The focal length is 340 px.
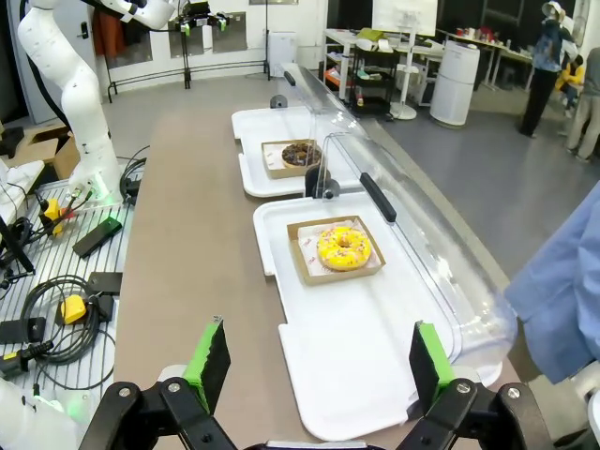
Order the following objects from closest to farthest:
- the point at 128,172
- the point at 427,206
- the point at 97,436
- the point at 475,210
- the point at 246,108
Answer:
the point at 97,436 < the point at 427,206 < the point at 128,172 < the point at 246,108 < the point at 475,210

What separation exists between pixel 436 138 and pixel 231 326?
2.990 meters

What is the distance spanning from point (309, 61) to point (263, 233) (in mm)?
4044

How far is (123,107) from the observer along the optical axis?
10.640 feet

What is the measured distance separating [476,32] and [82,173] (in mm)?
5021

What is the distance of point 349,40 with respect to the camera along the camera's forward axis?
9.002ft

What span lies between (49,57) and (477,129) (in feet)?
12.161

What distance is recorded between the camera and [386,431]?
1.219 feet

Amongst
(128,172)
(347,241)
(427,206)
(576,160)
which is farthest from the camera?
(576,160)

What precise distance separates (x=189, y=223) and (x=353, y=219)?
32.4 centimetres

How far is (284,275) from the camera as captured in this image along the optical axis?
1.832 feet

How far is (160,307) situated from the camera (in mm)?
512

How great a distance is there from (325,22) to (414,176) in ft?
8.415

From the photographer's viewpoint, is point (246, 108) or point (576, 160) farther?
point (576, 160)

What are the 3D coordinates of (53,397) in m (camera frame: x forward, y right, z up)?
(0.479, -0.479, -0.320)

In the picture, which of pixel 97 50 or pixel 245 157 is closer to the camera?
pixel 245 157

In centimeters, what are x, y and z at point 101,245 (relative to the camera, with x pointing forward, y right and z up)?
(80.7, -53.4, -3.3)

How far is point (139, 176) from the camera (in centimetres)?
100.4

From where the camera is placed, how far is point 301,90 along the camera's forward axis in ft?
2.336

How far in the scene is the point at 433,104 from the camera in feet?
10.511

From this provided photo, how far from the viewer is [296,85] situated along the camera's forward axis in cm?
72.7

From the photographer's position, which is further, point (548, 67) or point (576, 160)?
point (576, 160)

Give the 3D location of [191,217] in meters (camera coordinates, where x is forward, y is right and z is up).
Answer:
(0.674, -0.223, 0.031)
